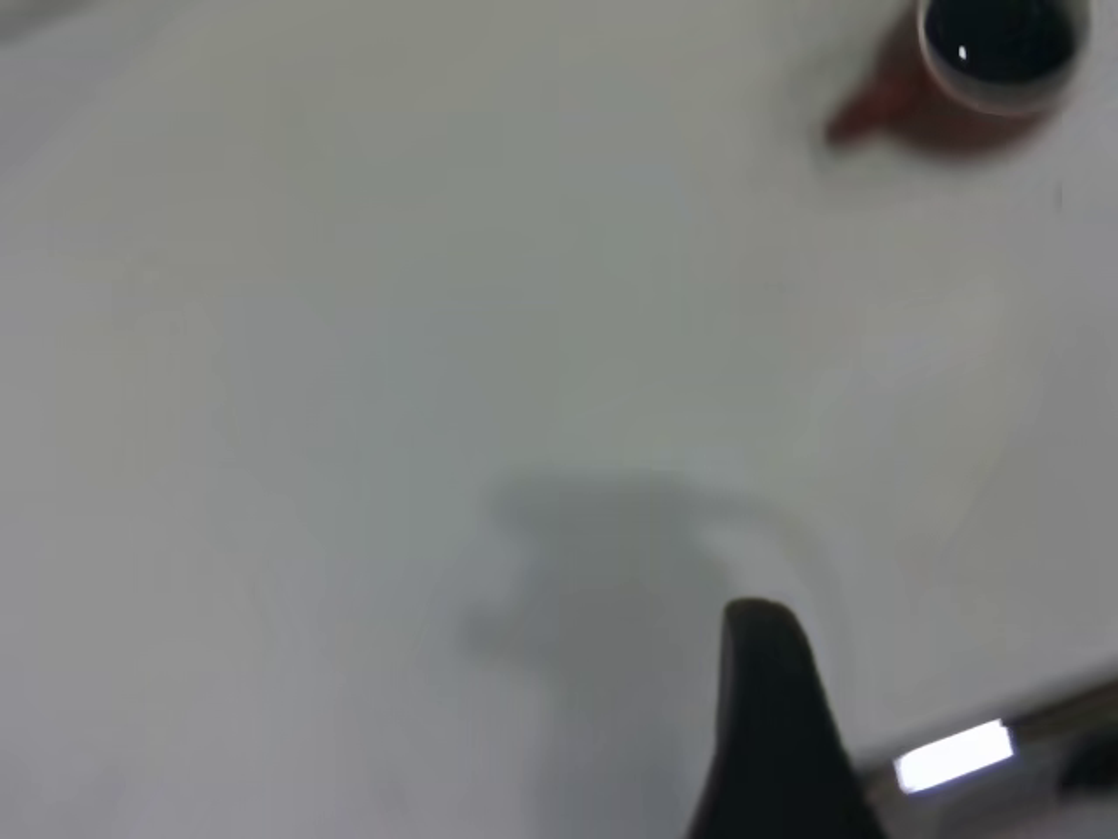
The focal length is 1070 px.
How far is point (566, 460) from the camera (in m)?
0.566
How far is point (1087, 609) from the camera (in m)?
0.537
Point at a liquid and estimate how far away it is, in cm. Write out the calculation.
Pixel: (1007, 42)
Edges: (930, 41), (1075, 41)
Size in the image = 1075 - 930 = 145 px
Actual size ≈ 6.3 cm
Distance = focal length * actual size / size in the image = 1070 * 6.3 / 145 = 46.5 cm
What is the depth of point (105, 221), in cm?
59.6
